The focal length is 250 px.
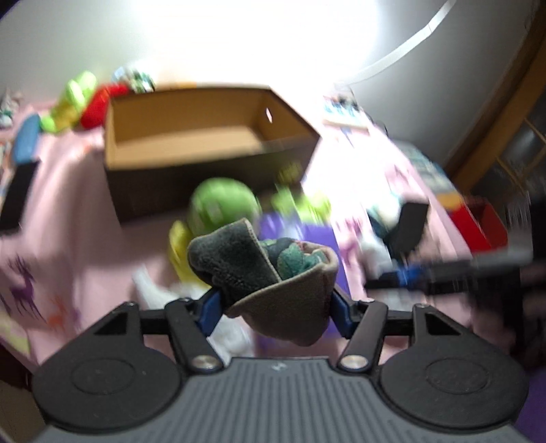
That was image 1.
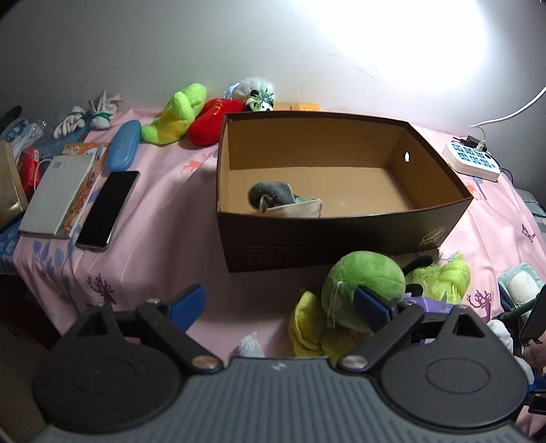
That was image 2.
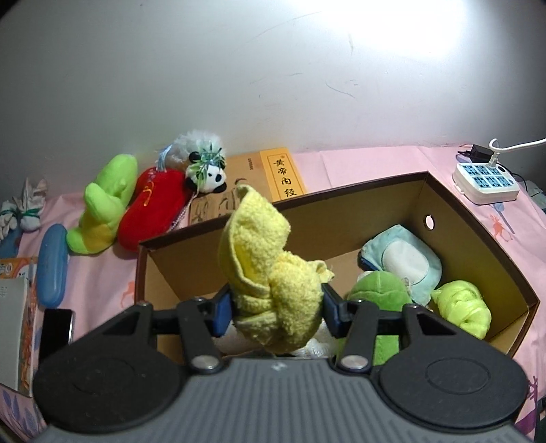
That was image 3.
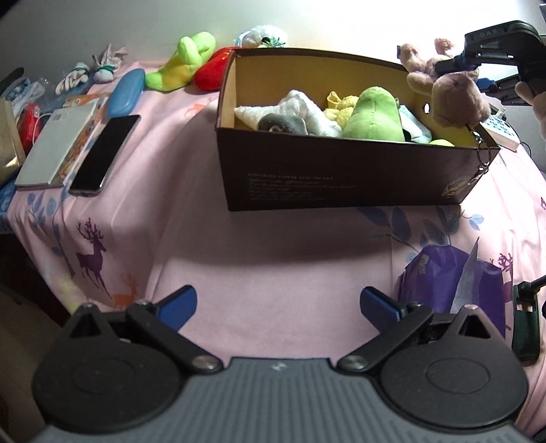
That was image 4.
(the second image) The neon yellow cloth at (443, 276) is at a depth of 27.8 cm.
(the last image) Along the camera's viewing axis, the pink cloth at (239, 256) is 25.3 cm out.
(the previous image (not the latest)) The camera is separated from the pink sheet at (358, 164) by 47.4 cm.
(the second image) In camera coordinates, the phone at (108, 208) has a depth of 37.4 cm.
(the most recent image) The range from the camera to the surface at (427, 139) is 34.9 cm.
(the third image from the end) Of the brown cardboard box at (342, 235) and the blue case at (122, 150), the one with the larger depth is the blue case.
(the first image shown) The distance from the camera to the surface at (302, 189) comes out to 47.8 cm.
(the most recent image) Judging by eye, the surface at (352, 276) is 24.7 cm from the camera.
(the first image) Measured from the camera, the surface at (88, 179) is 35.6 cm away.
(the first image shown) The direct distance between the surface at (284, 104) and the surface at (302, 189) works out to 17.6 cm.
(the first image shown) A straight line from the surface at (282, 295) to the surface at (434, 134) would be 150.8 cm long.
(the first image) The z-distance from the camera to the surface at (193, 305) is 9.9 cm.
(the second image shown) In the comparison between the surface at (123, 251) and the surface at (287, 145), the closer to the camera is the surface at (123, 251).
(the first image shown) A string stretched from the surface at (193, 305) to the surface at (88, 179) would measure 42.1 cm.
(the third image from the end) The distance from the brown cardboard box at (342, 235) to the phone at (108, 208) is 38.8 cm.
